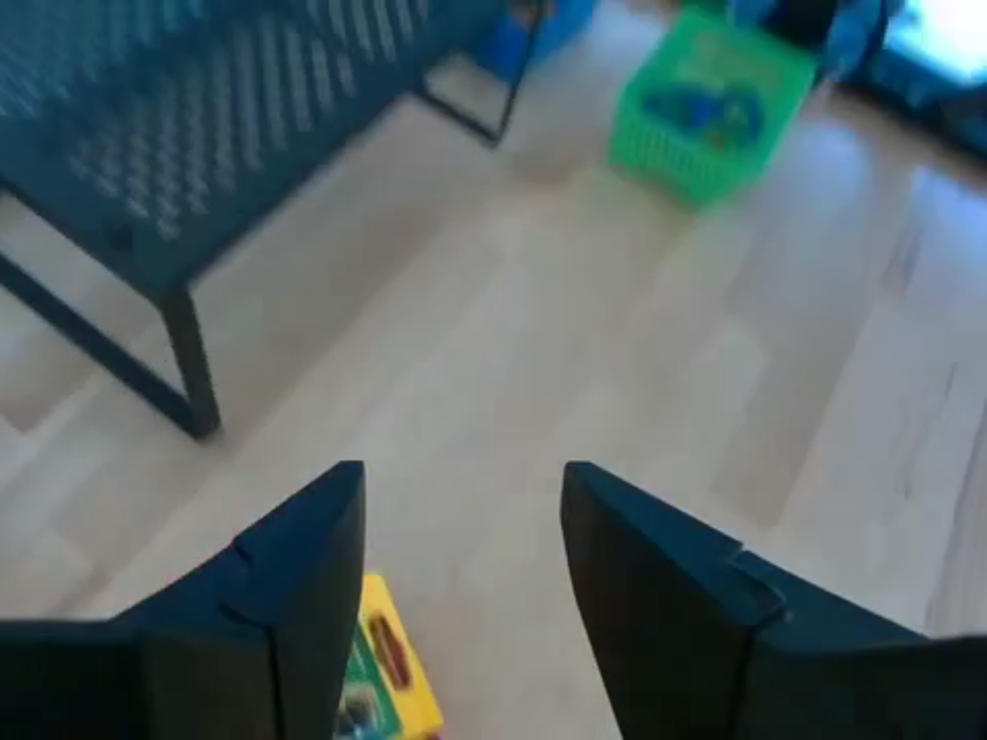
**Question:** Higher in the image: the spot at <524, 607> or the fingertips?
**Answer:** the fingertips

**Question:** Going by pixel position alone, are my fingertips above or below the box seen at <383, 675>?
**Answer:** above

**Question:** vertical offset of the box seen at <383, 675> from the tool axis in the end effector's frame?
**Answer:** 0.160 m down

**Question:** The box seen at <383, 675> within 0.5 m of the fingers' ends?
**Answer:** yes

